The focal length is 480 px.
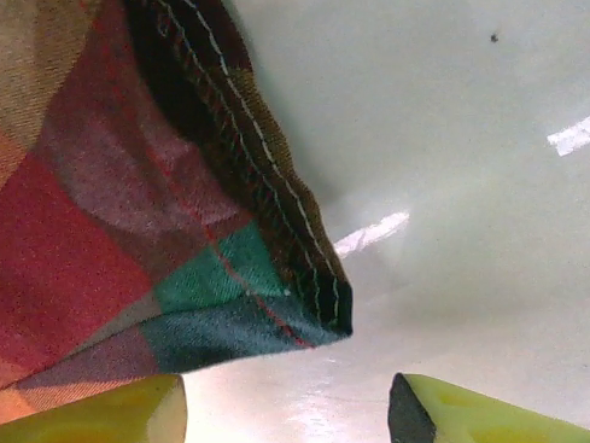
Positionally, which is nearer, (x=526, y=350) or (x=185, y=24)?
(x=185, y=24)

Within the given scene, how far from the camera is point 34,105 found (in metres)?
0.082

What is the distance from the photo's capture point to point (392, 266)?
9.4cm

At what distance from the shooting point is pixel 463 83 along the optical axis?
73mm

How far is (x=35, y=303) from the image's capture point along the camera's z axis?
0.358 feet

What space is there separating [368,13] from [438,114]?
0.019 metres

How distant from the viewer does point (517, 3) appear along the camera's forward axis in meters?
0.066

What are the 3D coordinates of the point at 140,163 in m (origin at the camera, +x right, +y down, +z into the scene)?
(-0.028, -0.010, 0.085)

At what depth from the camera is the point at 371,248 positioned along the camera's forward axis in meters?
0.092

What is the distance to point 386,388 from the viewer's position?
0.115 meters

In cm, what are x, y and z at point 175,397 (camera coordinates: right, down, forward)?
(-2.2, 3.2, 8.5)

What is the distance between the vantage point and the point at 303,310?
0.094 meters

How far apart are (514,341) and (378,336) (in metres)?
0.028

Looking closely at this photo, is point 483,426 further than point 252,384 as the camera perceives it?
No

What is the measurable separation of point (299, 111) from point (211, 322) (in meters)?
0.049

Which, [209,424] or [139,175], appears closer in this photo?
[139,175]

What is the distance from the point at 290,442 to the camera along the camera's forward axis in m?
0.134

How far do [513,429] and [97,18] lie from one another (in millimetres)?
90

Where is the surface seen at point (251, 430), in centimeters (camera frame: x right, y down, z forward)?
(-1.2, 5.9, 13.3)

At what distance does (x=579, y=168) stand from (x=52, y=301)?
0.110 meters

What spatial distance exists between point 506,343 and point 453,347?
0.011 metres
